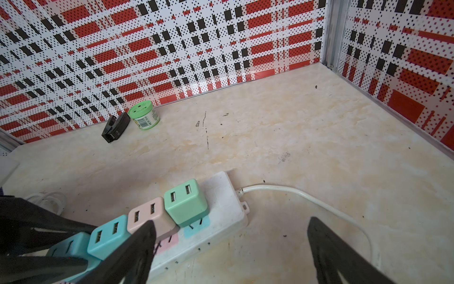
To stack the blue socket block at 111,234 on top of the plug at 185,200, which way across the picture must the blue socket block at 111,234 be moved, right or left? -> Right
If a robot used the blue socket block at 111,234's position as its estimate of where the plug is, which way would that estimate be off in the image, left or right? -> Left
